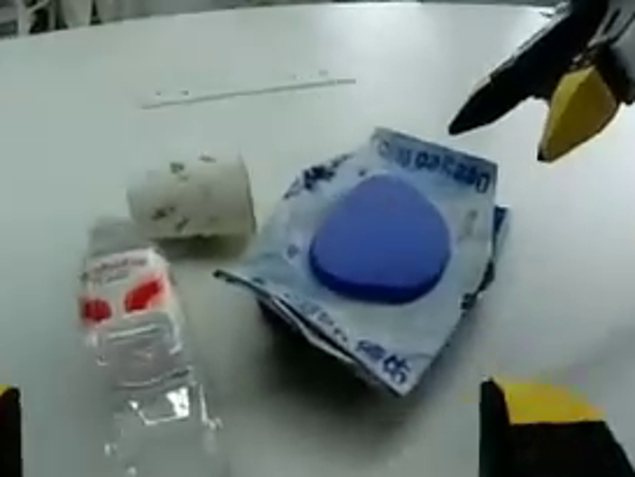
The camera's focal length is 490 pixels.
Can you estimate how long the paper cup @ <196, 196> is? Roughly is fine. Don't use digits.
Eight centimetres.
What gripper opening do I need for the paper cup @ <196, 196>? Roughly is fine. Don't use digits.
Five centimetres.
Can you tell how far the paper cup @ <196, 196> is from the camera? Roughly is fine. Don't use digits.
Thirty-one centimetres.
